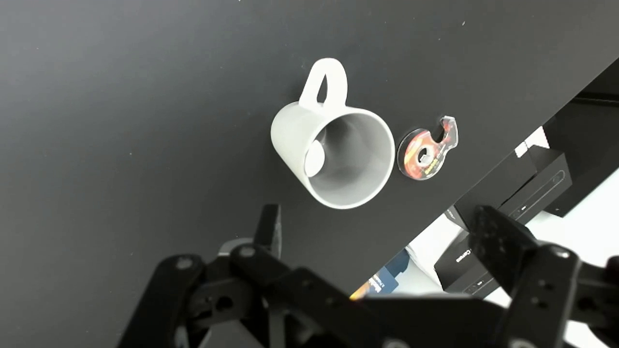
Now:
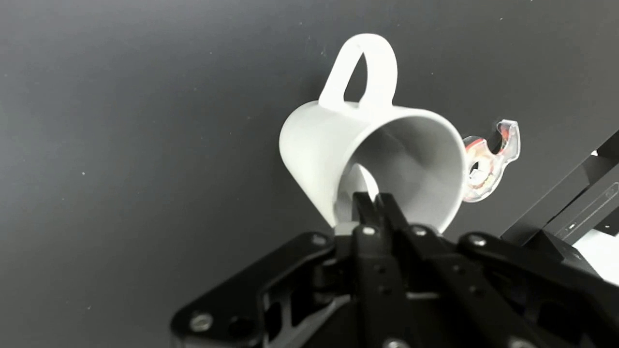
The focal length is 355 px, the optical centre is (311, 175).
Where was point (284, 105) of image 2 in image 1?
[274, 103]
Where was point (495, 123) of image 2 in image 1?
[439, 118]
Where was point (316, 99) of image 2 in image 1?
[297, 101]
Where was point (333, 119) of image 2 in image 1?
[307, 114]
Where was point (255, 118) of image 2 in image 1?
[252, 114]
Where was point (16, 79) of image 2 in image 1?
[88, 86]
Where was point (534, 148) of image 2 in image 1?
[472, 138]
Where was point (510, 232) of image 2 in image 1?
[469, 212]
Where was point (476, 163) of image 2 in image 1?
[423, 149]
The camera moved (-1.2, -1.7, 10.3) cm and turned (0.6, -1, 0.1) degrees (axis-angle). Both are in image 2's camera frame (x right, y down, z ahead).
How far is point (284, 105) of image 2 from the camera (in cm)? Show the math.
Match in image 1: (274, 103)
Lens distortion: small
Without the rotation = (274, 103) rotated by (-0.6, 1, -0.1) degrees = (280, 107)
Shift in x = 280 - 284 = -4 px, too small to triangulate
Depth ≈ 28.4 cm
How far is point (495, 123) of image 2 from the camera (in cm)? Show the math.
Match in image 1: (439, 118)
Lens distortion: small
Without the rotation = (439, 118) rotated by (-0.6, 1, -0.1) degrees = (446, 121)
Shift in x = 446 - 495 = -49 px
Pixels from centre = 446 - 311 = 135 px
Depth = (focal length · move right - pixels from centre · move ahead) / shift = (355 · (-1.2) - 135 · 10.3) / (-49) = (-426 - 1390.5) / (-49) = -1816.5 / (-49) = 37.1 cm
